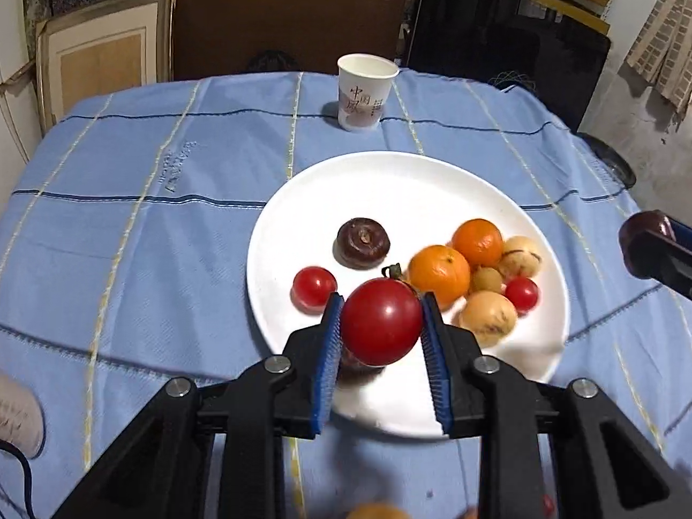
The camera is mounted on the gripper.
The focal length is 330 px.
gripper opening for the red tomato @ (380, 317): 3.1 cm
the paper cup camera range: 33.9 cm
measured depth of the white oval plate: 32.0 cm
